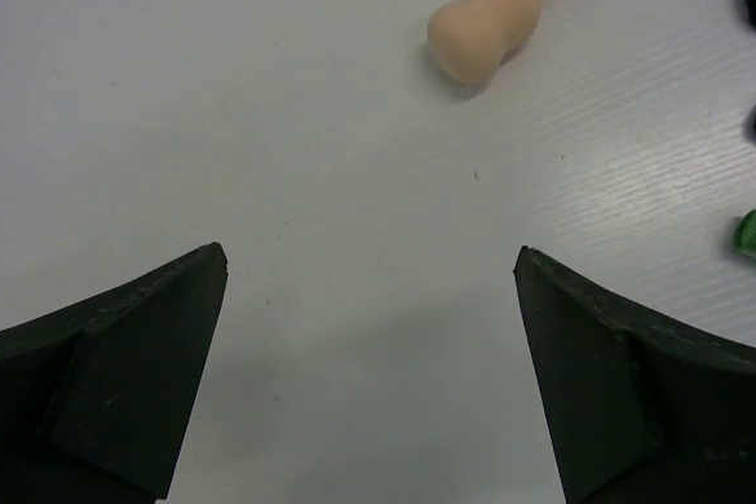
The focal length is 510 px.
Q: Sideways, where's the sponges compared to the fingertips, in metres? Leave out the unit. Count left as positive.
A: -0.05
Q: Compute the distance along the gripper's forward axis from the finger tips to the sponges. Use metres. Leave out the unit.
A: 0.12
